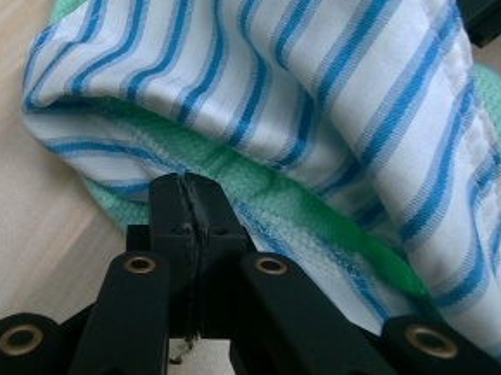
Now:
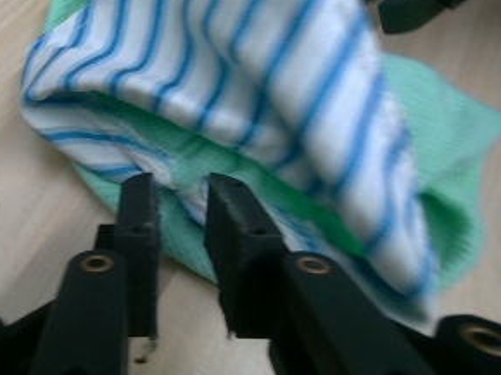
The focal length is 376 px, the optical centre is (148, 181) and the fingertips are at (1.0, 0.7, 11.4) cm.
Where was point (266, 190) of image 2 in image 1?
[307, 215]
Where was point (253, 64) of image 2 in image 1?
[306, 69]
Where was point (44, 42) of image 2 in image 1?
[49, 35]
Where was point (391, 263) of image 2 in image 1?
[477, 323]
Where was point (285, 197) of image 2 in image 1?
[331, 225]
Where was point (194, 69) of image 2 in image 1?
[225, 72]
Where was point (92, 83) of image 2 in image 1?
[106, 88]
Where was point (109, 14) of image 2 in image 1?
[126, 4]
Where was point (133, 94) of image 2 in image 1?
[155, 101]
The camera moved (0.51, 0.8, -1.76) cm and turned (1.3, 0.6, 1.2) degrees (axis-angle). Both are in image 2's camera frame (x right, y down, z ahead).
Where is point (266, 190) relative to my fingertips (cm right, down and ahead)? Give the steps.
In image 1: (307, 215)
Lens distortion: small
Corrected for the turn = (307, 215) rotated by (-1.3, -0.6, -1.2) degrees = (303, 220)
Disparity in x = 303 − 266 = 37 px
Pixels from centre = 303 − 148 = 155 px
Depth = (focal length × move right − pixels from centre × move ahead) ÷ disparity = (376 × 0.51 − 155 × (-1.76)) ÷ 37 = (191.76 − (-272.8)) ÷ 37 = 464.56 ÷ 37 = 12.6 cm
Right of the camera = (x − centre x) × depth ÷ focal length = (266 − 148) × 12.6 ÷ 376 = 4.0 cm
Down from the camera = (y − centre y) × depth ÷ focal length = (190 − 181) × 12.6 ÷ 376 = 0.3 cm
Offset = (right, down, depth) − fingertips = (4.0, 0.3, 12.6) − (1.0, 0.7, 11.4) = (3.0, -0.4, 1.2) cm
Is that point where the fingertips would close? maybe
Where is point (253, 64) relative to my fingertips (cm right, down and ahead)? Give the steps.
In image 1: (306, 69)
Lens distortion: small
Corrected for the turn = (306, 69) rotated by (-1.3, -0.6, -1.2) degrees = (298, 75)
Disparity in x = 298 − 253 = 45 px
Pixels from centre = 298 − 148 = 150 px
Depth = (focal length × move right − pixels from centre × move ahead) ÷ disparity = (376 × 0.51 − 150 × (-1.76)) ÷ 45 = (191.76 − (-264)) ÷ 45 = 455.76 ÷ 45 = 10.1 cm
Right of the camera = (x − centre x) × depth ÷ focal length = (253 − 148) × 10.1 ÷ 376 = 2.8 cm
Down from the camera = (y − centre y) × depth ÷ focal length = (64 − 181) × 10.1 ÷ 376 = -3.1 cm
Offset = (right, down, depth) − fingertips = (2.8, -3.1, 10.1) − (1.0, 0.7, 11.4) = (1.8, -3.8, -1.3) cm
Is that point where the fingertips would close? no
